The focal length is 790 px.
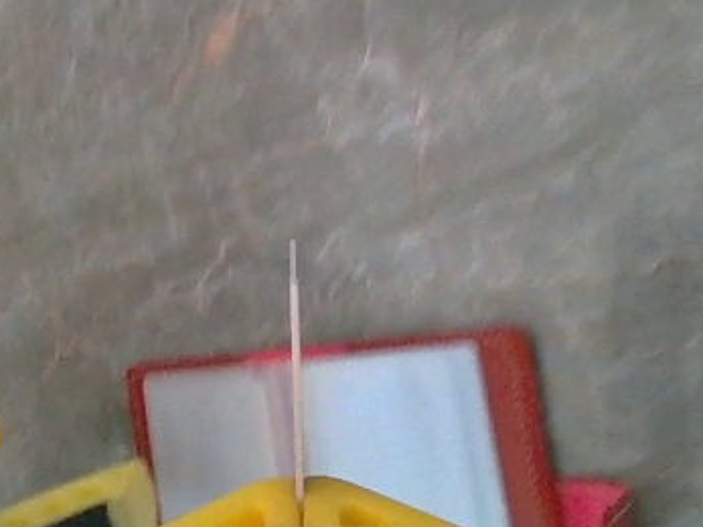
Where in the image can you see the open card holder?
(385,416)

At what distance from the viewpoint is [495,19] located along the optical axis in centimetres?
21.7

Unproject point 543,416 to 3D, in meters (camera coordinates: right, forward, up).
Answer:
(0.051, 0.219, -0.041)

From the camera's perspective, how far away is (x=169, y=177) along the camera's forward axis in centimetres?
29.0

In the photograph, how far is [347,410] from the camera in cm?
24.7

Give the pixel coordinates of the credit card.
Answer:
(296,345)

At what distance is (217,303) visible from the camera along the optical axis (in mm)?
281

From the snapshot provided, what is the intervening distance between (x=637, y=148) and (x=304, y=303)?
0.370 feet

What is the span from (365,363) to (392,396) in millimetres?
13

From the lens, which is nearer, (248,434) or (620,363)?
(620,363)

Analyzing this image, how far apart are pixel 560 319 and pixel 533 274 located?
1.3cm

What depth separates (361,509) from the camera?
3.29 inches

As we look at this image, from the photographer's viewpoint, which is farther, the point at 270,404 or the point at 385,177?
the point at 270,404

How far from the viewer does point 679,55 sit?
193 mm

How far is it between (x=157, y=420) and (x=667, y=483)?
0.179m

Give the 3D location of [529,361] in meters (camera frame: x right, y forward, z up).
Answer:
(0.048, 0.218, -0.026)

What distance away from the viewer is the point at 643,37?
19.7 centimetres

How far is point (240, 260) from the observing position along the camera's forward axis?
27.4cm

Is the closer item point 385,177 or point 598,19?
point 598,19
